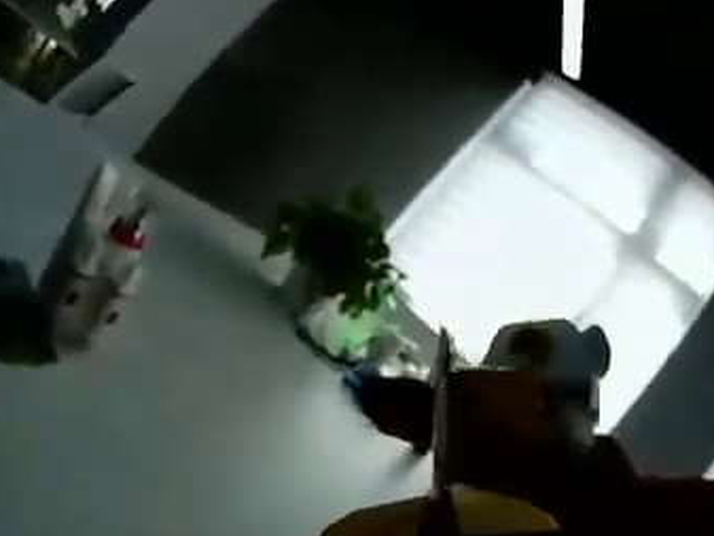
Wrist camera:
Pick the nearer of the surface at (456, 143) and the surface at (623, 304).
The surface at (623, 304).

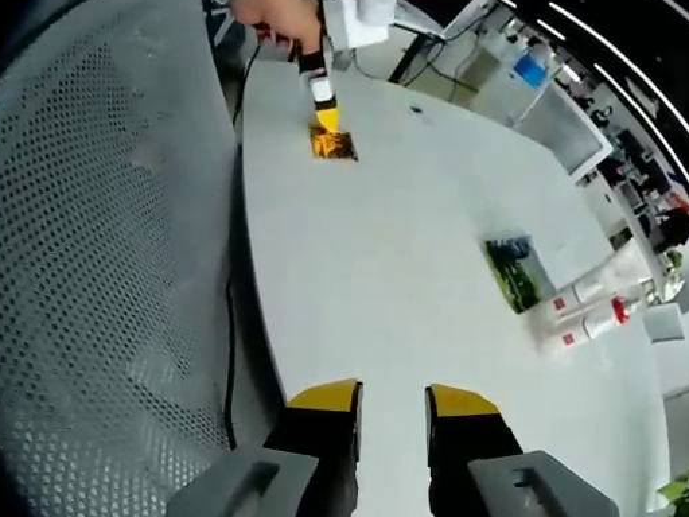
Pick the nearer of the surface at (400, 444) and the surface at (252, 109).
The surface at (400, 444).

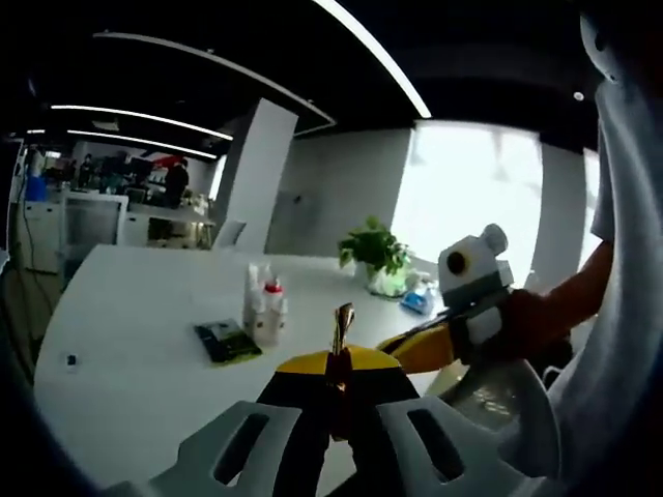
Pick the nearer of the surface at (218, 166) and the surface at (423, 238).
The surface at (423, 238).

